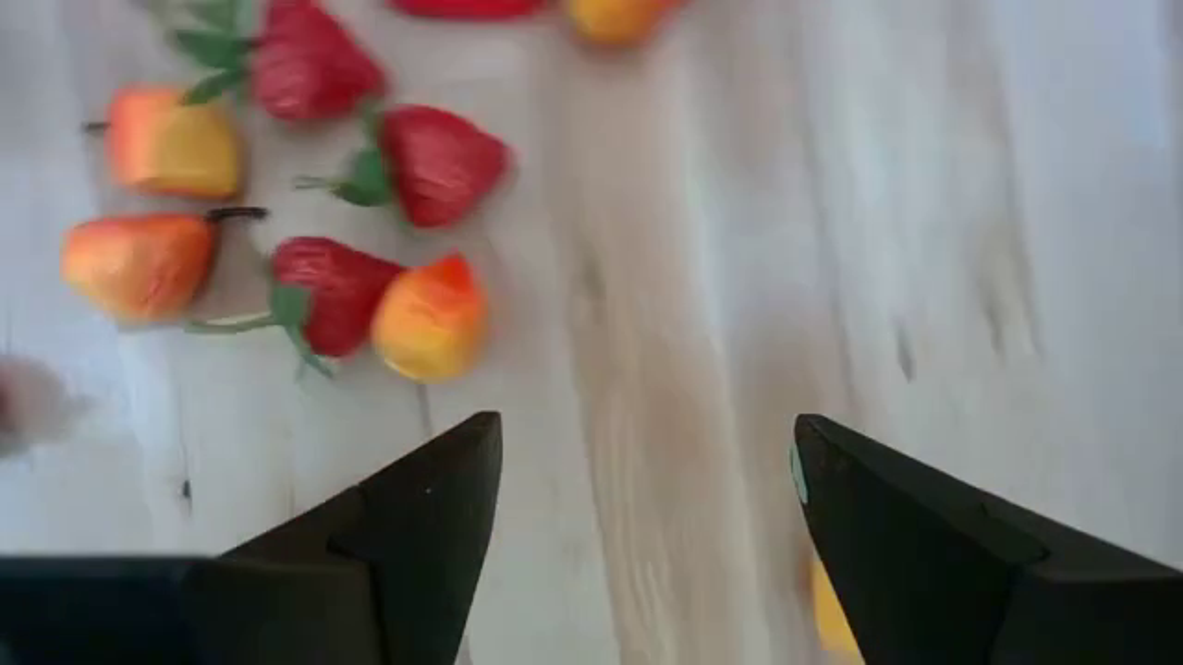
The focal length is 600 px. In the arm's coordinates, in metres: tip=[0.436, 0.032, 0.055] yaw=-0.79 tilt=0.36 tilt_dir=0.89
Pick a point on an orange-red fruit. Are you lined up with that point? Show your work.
Orange-red fruit: at (137, 257)
Spot straight below the gripper: (639, 398)
Error right in the image ≈ -0.130 m
Error up in the image ≈ 0.038 m
Image right, in the arm's axes = (cos(yaw), sin(yaw)) = (cos(-0.79), sin(-0.79)) = (0.704, -0.710)
Image up, in the arm's axes = (-sin(yaw), cos(yaw)) = (0.710, 0.704)
Move = error right × image right + error up × image up = -0.130 × (0.704, -0.710) + 0.038 × (0.710, 0.704) = (-0.065, 0.119) m
New position = tip + move = (0.436, 0.032) + (-0.065, 0.119) = (0.371, 0.151) m
Distance to move = √((-0.065)² + 0.119²) = 0.136 m
Lined up (within 0.02 m)? 0.136 ≥ 0.02, so no
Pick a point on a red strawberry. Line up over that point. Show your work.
Red strawberry: at (329, 285)
Spot straight below the gripper: (639, 398)
Error right in the image ≈ -0.077 m
Error up in the image ≈ 0.031 m
Image right, in the arm's axes = (cos(yaw), sin(yaw)) = (cos(-0.79), sin(-0.79)) = (0.704, -0.710)
Image up, in the arm's axes = (-sin(yaw), cos(yaw)) = (0.710, 0.704)
Move = error right × image right + error up × image up = -0.077 × (0.704, -0.710) + 0.031 × (0.710, 0.704) = (-0.032, 0.076) m
New position = tip + move = (0.436, 0.032) + (-0.032, 0.076) = (0.404, 0.108) m
Distance to move = √((-0.032)² + 0.076²) = 0.082 m
Lined up to begin with (within 0.02 m)? 0.082 ≥ 0.02, so no
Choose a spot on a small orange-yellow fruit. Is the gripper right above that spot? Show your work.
Small orange-yellow fruit: at (429, 324)
Spot straight below the gripper: (639, 398)
Error right in the image ≈ -0.052 m
Error up in the image ≈ 0.021 m
Image right, in the arm's axes = (cos(yaw), sin(yaw)) = (cos(-0.79), sin(-0.79)) = (0.704, -0.710)
Image up, in the arm's axes = (-sin(yaw), cos(yaw)) = (0.710, 0.704)
Move = error right × image right + error up × image up = -0.052 × (0.704, -0.710) + 0.021 × (0.710, 0.704) = (-0.022, 0.052) m
New position = tip + move = (0.436, 0.032) + (-0.022, 0.052) = (0.414, 0.084) m
Distance to move = √((-0.022)² + 0.052²) = 0.056 m
Lined up (within 0.02 m)? 0.056 ≥ 0.02, so no
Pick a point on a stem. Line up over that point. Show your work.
Stem: at (241, 211)
Spot straight below the gripper: (639, 398)
Error right in the image ≈ -0.116 m
Error up in the image ≈ 0.054 m
Image right, in the arm's axes = (cos(yaw), sin(yaw)) = (cos(-0.79), sin(-0.79)) = (0.704, -0.710)
Image up, in the arm's axes = (-sin(yaw), cos(yaw)) = (0.710, 0.704)
Move = error right × image right + error up × image up = -0.116 × (0.704, -0.710) + 0.054 × (0.710, 0.704) = (-0.043, 0.120) m
New position = tip + move = (0.436, 0.032) + (-0.043, 0.120) = (0.393, 0.152) m
Distance to move = √((-0.043)² + 0.120²) = 0.127 m
Lined up to begin with (within 0.02 m)? 0.127 ≥ 0.02, so no
